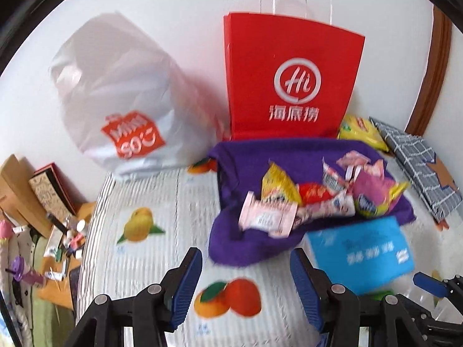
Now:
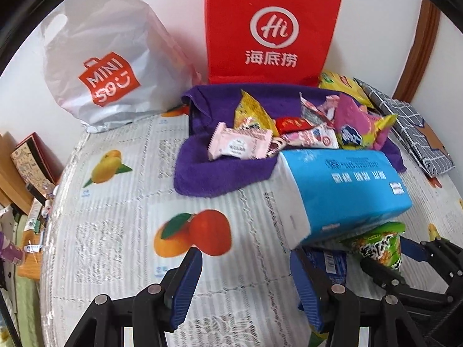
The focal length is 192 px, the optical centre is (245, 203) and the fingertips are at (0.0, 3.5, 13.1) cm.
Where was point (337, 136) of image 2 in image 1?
[355, 202]
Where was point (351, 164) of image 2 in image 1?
[364, 241]
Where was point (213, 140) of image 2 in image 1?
[243, 211]
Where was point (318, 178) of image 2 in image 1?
[335, 261]
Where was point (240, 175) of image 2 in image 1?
[268, 247]
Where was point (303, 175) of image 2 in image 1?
[323, 259]
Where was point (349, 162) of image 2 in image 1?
[363, 240]
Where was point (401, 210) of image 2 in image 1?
[403, 273]
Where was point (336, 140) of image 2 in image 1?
[353, 207]
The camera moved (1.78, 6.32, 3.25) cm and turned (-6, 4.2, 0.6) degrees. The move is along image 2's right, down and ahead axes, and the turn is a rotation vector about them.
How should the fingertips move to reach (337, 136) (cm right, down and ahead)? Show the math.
Match in image 1: (355, 202)
Lens distortion: too large to triangulate
Depth ≈ 23.9 cm
Right of the camera ≈ 13.0 cm
Down from the camera ≈ -9.4 cm
From the fingertips = (right, down, depth) − fingertips = (13.0, -9.4, 23.9) − (0.0, 3.5, 13.1) = (13.0, -12.9, 10.8) cm
Between the fingers? no
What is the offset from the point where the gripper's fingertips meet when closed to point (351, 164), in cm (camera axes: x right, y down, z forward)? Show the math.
Match in image 1: (364, 241)
Lens distortion: too large to triangulate
Depth ≈ 17.5 cm
Right of the camera ≈ 11.0 cm
Down from the camera ≈ -4.0 cm
From the fingertips = (right, down, depth) − fingertips = (11.0, -4.0, 17.5) − (0.0, 3.5, 13.1) = (11.0, -7.5, 4.4) cm
Between the fingers? no
